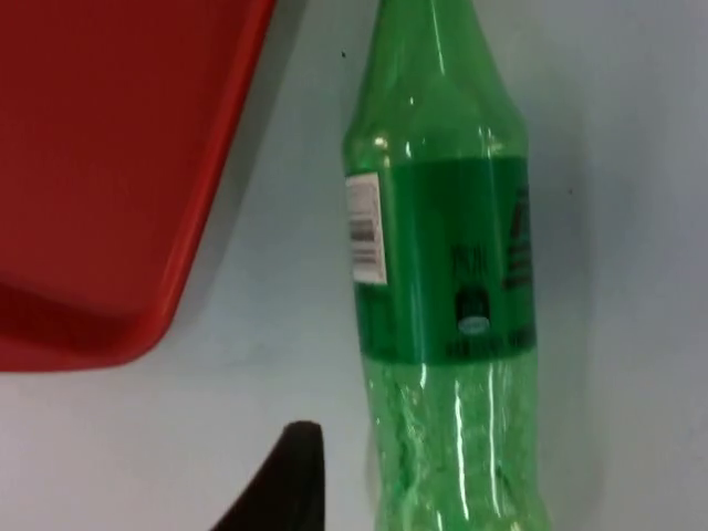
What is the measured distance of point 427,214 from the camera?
0.202m

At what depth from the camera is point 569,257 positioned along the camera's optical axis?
263 millimetres

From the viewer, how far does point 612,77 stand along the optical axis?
257mm

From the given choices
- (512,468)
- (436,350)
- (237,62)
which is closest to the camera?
(436,350)

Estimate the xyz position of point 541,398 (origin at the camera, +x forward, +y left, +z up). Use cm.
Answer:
(26.7, -7.4, -4.5)

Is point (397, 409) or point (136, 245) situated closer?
point (397, 409)

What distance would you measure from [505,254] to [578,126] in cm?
8.3

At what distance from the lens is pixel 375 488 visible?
27.0 centimetres

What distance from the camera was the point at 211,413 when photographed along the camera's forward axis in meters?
0.267

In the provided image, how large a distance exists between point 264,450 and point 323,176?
111 millimetres

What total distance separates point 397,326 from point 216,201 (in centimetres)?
9.5

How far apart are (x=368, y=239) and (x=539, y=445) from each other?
11.7 cm

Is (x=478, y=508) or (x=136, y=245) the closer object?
(x=478, y=508)

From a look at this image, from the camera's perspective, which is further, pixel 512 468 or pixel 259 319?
pixel 259 319

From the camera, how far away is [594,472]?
27.0cm

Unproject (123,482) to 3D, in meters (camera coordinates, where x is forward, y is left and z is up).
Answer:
(0.269, 0.091, -0.078)

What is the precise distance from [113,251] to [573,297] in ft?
0.584

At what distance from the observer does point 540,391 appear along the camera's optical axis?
0.875 ft

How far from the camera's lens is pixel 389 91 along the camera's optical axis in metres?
0.211

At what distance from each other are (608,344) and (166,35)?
20.5 cm

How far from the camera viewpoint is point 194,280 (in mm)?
263

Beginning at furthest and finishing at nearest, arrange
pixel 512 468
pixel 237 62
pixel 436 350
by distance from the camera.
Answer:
1. pixel 237 62
2. pixel 512 468
3. pixel 436 350

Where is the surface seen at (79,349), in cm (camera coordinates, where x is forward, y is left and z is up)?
(25.6, 10.3, -2.4)
